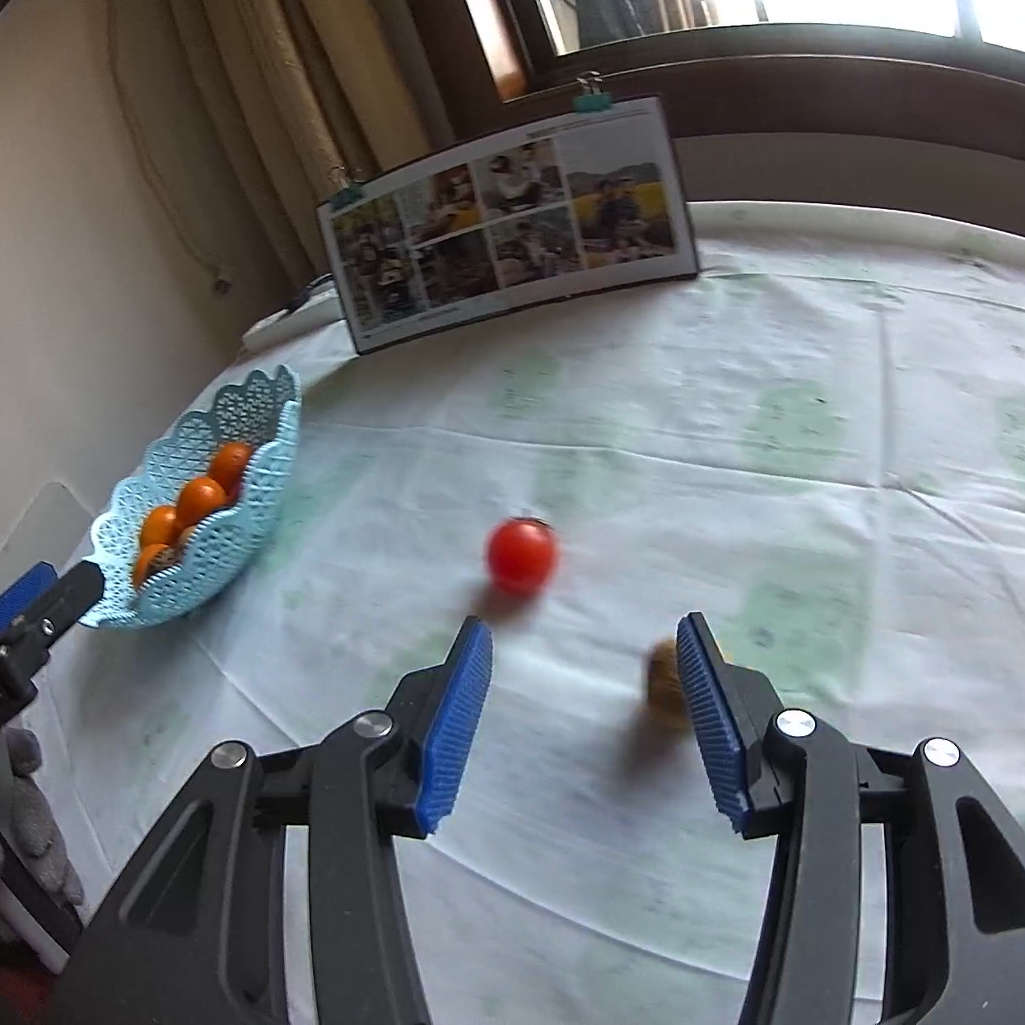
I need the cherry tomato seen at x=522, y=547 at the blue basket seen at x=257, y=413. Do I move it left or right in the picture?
left
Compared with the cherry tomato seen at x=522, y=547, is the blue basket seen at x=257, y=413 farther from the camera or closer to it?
farther
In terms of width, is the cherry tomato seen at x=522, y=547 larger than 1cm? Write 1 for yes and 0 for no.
1
